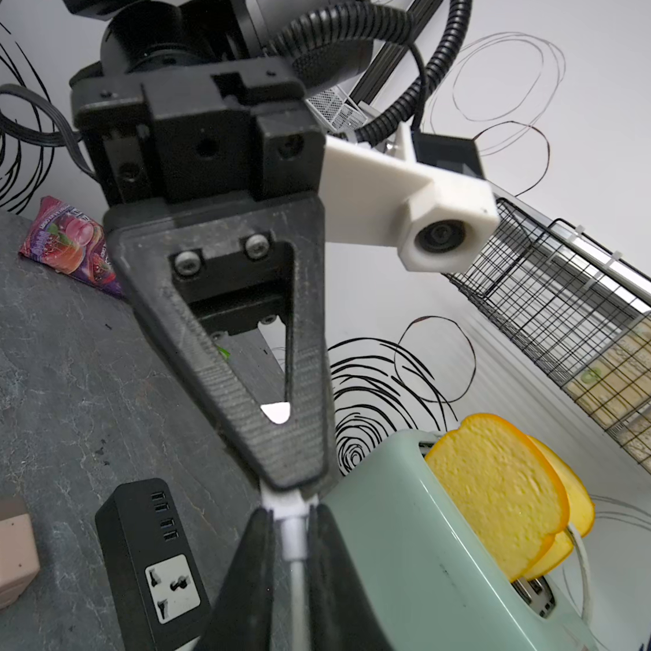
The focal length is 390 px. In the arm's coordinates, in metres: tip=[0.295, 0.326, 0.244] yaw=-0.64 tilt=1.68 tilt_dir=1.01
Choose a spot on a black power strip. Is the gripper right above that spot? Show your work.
Black power strip: at (161, 601)
Going straight down, the gripper lands at: (293, 523)
Offset right in the picture ~ 0.037 m, ignoring height (the point only appears left of the landing spot because of the viewpoint)
Offset up in the picture ~ 0.111 m, ignoring height (the point only appears below the landing spot because of the viewpoint)
Picture right, in the arm's axes = (cos(yaw), sin(yaw)) = (cos(-0.64), sin(-0.64)) = (0.802, -0.597)
Picture up, in the arm's axes = (-sin(yaw), cos(yaw)) = (0.597, 0.802)
Move = offset right * picture right + offset up * picture up = 0.037 * (0.802, -0.597) + 0.111 * (0.597, 0.802) = (0.096, 0.067) m
Goal = tip + move = (0.295, 0.326) + (0.096, 0.067) = (0.391, 0.393) m
Distance to move = sqrt(0.096**2 + 0.067**2) = 0.117 m
Lined up (within 0.02 m)? 0.117 >= 0.02, so no
